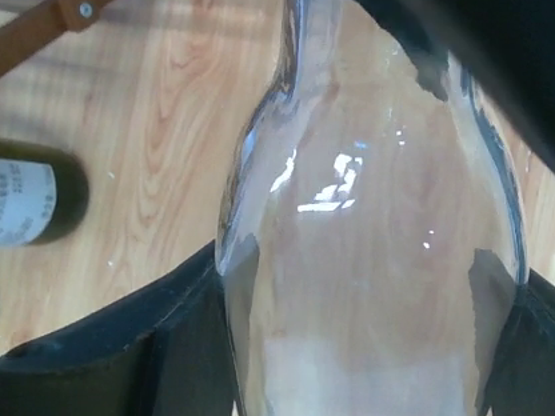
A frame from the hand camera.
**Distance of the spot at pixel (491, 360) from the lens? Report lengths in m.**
Approx. 0.109m.

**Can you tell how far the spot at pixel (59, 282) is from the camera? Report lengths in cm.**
Approx. 46.2cm.

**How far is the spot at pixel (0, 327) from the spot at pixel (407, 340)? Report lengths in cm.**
Approx. 44.8cm.

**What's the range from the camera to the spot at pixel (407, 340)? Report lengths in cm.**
Approx. 10.7cm.

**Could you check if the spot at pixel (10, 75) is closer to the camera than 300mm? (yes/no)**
No.

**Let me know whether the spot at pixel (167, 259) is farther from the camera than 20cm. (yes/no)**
Yes.

